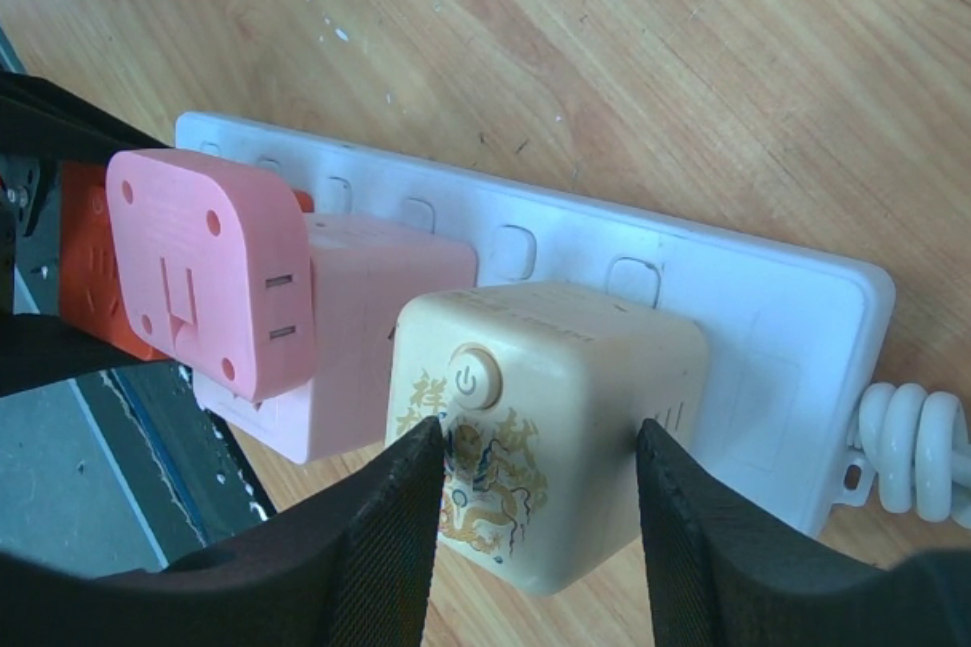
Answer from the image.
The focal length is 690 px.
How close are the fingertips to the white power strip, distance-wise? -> Approximately 0.063 m
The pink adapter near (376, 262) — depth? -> Approximately 0.178 m
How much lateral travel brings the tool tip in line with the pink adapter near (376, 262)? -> 0.045 m left
